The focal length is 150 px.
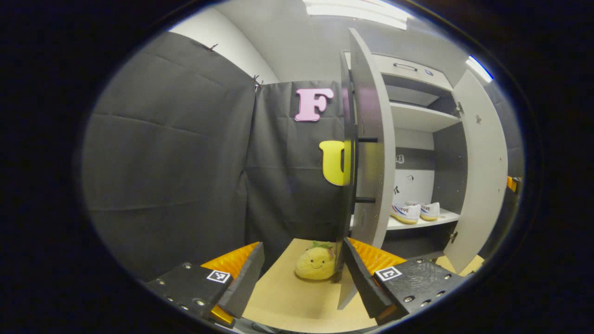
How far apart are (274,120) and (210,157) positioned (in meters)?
0.573

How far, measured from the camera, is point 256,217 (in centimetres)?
102.2

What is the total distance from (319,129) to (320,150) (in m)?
0.184

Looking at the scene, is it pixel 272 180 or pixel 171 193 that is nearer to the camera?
pixel 171 193

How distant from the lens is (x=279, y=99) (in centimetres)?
110.6

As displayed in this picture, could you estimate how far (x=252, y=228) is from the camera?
1030mm

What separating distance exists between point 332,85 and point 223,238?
153.8 cm

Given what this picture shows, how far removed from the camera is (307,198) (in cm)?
97.7

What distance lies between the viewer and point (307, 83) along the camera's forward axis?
1086 millimetres

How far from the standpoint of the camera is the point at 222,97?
32.98 inches

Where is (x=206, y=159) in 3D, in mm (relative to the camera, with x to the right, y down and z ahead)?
(-531, -69, 757)

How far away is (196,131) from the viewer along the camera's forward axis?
26.92 inches

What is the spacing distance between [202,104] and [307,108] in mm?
756

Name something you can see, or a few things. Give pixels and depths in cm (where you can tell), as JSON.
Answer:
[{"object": "shoe cabinet", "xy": [420, 116]}, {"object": "dark bar handle", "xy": [353, 170]}, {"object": "small yellow plush toy", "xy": [316, 263], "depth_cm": 50.1}, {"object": "light wooden floor", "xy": [287, 302]}]

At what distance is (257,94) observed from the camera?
3.800ft

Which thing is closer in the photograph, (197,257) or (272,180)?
(197,257)

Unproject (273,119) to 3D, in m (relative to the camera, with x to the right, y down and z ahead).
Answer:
(-0.182, -0.442, 1.082)

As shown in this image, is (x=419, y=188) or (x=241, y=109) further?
(x=241, y=109)
